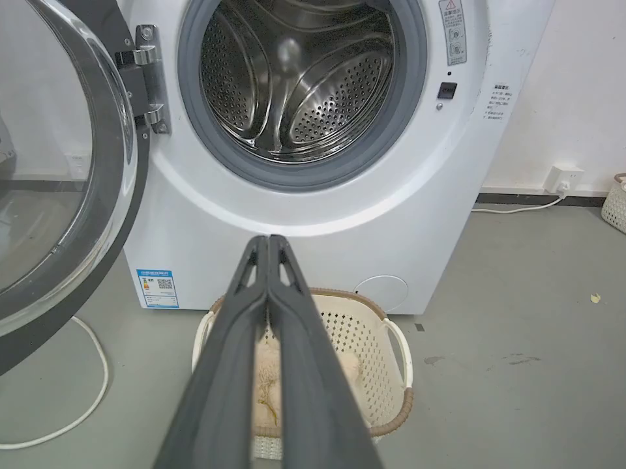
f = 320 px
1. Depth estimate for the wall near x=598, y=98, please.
1.038 metres
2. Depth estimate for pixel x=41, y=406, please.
0.490 metres
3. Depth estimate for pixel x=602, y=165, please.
1.184 metres
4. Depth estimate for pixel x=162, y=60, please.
0.397 metres
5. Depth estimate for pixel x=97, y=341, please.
0.602 metres
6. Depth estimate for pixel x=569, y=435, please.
0.576 metres
